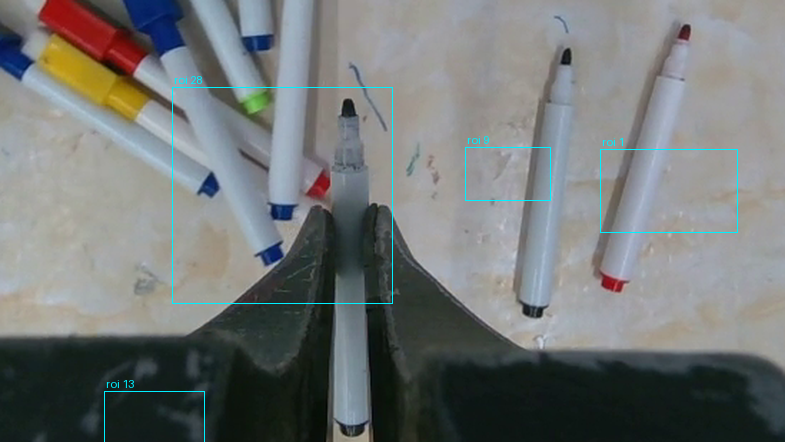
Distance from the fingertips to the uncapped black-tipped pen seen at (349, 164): 0.7 inches.
